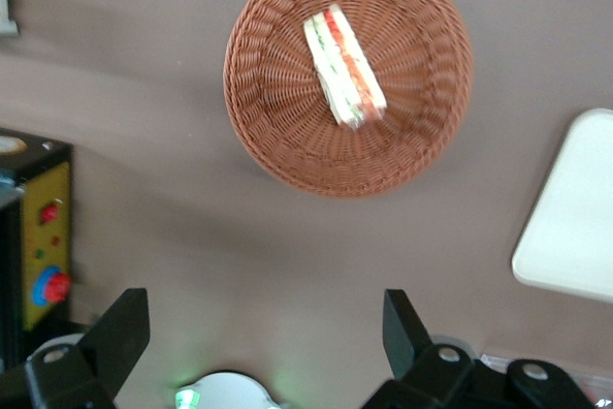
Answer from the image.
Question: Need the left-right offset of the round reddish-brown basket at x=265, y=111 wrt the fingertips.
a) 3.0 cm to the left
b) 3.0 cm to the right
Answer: a

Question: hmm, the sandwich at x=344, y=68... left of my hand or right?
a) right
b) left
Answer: a

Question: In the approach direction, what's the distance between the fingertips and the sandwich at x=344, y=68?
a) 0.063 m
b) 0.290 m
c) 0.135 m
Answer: b

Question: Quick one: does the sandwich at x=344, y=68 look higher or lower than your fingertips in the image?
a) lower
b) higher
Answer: b

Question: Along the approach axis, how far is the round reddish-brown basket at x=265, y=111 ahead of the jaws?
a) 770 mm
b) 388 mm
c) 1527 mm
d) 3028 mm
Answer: b

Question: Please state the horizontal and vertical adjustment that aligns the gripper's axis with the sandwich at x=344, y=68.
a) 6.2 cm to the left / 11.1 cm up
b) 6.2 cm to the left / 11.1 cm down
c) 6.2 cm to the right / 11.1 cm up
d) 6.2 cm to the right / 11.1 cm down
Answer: c

